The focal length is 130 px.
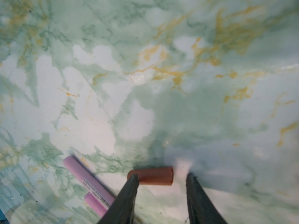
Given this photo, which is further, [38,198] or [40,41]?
[38,198]

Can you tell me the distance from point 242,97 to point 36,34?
0.535ft

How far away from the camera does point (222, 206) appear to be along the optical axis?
9.0 centimetres

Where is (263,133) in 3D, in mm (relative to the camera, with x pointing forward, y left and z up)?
(63, -63, -11)

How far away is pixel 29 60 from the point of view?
130mm

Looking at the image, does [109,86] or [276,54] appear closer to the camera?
[276,54]

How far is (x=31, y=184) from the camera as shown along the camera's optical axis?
240mm

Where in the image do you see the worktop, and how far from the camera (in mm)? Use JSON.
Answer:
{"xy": [205, 77], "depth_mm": 68}

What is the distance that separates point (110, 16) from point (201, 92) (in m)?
0.072

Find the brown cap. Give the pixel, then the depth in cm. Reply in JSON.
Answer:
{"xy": [153, 175], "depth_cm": 10.2}

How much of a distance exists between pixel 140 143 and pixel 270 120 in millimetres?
86

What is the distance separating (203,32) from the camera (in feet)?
0.201

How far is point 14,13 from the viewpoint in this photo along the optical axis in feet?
0.386

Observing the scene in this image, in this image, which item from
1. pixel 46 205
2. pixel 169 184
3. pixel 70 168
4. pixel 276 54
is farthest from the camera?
pixel 46 205

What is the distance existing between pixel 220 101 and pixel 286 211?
7.8 centimetres

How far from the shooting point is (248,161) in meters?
0.072

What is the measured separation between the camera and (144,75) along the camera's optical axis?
83 mm

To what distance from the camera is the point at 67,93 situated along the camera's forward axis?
122 mm

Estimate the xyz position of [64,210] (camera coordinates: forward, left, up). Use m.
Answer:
(0.219, 0.134, -0.147)
